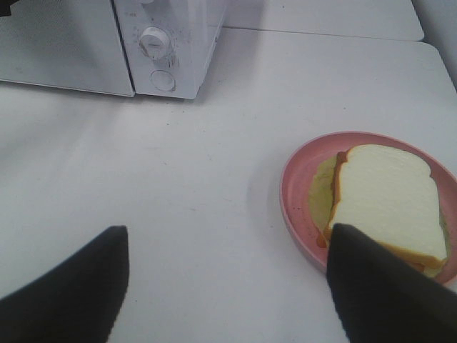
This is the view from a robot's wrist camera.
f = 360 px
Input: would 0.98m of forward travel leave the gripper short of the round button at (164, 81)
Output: no
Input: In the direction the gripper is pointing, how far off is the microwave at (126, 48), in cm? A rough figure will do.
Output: I'd say 40cm.
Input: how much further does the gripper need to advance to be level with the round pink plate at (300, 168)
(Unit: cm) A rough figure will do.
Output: Around 30cm forward.
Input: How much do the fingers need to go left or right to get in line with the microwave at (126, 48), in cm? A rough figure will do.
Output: 13cm left to line up with the microwave at (126, 48).
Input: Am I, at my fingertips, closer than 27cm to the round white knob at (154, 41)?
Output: no
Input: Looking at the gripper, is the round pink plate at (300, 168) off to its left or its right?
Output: Pretty sure it's right.
